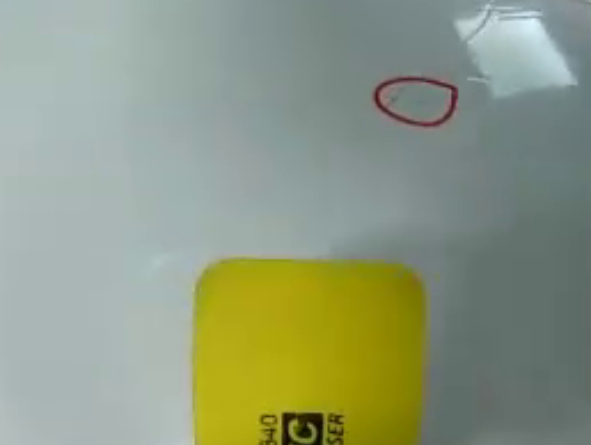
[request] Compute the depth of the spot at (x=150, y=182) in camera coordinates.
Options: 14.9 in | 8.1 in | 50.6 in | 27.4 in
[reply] 8.1 in
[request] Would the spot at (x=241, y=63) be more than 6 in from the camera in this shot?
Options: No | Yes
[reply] Yes
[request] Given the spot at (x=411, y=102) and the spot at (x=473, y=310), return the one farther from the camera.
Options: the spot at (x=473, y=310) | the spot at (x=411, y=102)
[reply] the spot at (x=411, y=102)
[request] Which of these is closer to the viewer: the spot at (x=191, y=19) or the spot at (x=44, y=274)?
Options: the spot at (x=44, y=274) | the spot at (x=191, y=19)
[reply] the spot at (x=44, y=274)
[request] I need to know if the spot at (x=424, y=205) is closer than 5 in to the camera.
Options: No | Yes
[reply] No
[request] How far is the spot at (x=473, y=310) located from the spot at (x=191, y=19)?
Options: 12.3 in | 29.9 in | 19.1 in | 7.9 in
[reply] 7.9 in
